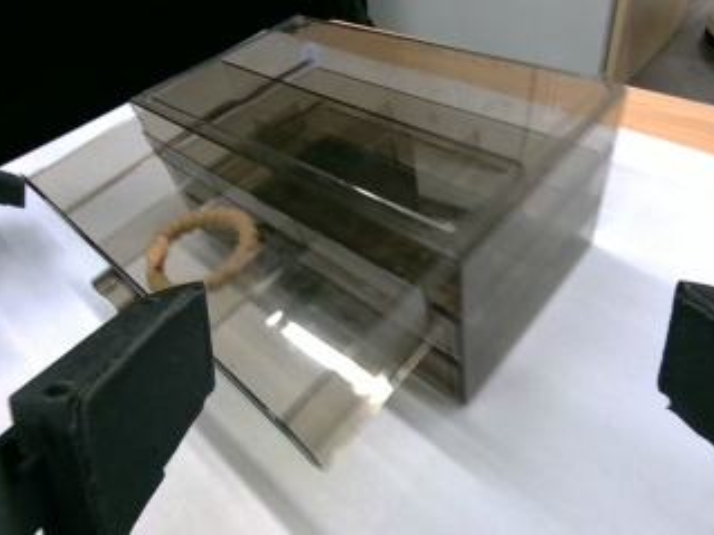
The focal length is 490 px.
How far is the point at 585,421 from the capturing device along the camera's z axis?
216 millimetres

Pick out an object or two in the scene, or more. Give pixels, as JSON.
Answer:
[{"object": "bottom drawer", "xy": [254, 323]}]

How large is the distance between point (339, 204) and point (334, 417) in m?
0.087

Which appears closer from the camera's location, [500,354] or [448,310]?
[448,310]

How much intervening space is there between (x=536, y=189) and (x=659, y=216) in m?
0.167

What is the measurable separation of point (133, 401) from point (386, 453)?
17.8 centimetres

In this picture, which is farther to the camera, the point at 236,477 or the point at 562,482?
the point at 236,477

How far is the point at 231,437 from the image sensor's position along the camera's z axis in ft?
0.813

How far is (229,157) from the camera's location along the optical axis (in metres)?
0.243

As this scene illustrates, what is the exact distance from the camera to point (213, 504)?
22.7 cm

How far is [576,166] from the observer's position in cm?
20.3

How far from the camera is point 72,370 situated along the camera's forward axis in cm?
6.4

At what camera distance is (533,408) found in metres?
0.226

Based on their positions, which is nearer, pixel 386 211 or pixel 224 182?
pixel 386 211

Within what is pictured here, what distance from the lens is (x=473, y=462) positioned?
8.46 inches

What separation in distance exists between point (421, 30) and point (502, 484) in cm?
168.4

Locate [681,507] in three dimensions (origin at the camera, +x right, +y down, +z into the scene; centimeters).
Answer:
(13.0, 9.6, 18.6)

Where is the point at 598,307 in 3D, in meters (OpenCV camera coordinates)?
(0.132, 0.022, 0.256)
